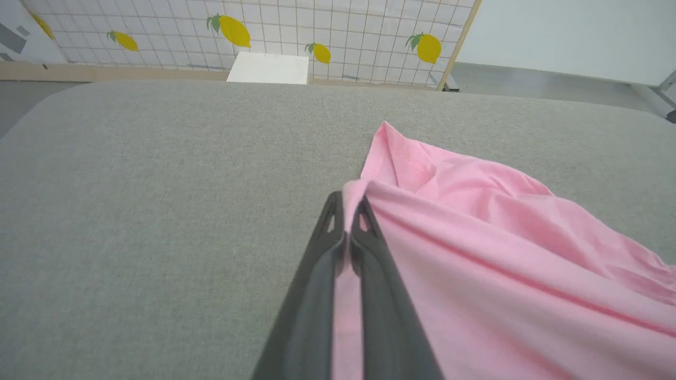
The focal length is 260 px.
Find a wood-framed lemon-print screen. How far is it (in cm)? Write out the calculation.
Location: (317, 32)
Edge pixels: (57, 44), (457, 44)
Size in pixels = 457 − 57 = 400 px
True size ≈ 112.6 cm
Depth = focal length × true size ÷ size in pixels = 260 × 112.6 ÷ 400 = 73.2 cm
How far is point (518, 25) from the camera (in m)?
0.83
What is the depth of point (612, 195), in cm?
29.3
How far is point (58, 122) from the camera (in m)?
0.29
